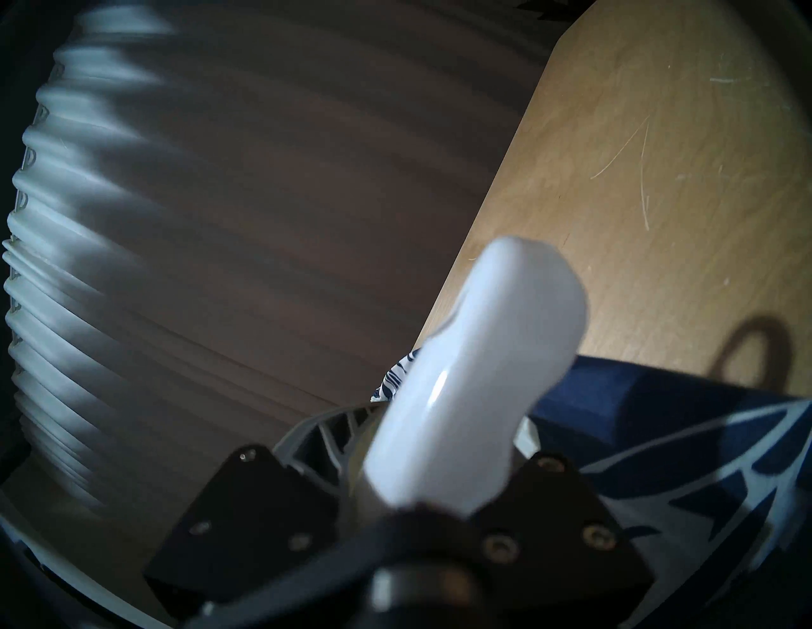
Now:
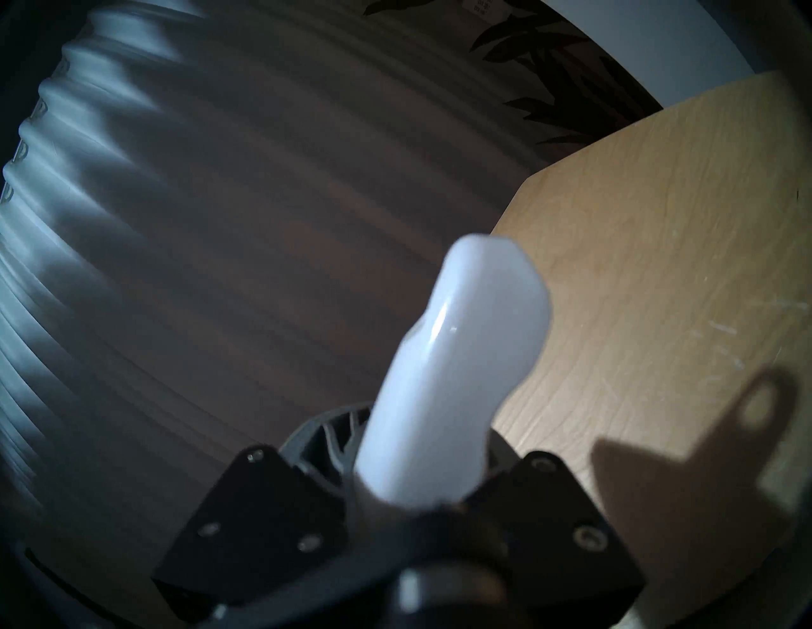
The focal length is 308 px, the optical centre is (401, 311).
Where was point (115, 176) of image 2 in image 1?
[128, 155]
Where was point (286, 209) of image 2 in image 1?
[303, 153]
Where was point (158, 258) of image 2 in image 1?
[183, 227]
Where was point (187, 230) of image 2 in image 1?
[208, 192]
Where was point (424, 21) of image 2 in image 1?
out of view
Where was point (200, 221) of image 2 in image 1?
[219, 181]
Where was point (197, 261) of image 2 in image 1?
[222, 222]
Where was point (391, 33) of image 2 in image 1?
out of view
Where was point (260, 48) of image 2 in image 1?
[255, 2]
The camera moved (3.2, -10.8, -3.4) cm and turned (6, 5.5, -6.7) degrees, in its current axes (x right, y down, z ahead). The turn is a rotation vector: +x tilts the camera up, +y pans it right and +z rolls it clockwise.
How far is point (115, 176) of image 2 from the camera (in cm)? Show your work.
In image 1: (128, 155)
Lens distortion: too large to triangulate
Estimated depth ~ 98.5 cm
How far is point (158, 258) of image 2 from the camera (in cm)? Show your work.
In image 1: (183, 227)
Lens distortion: too large to triangulate
Estimated depth ~ 104.3 cm
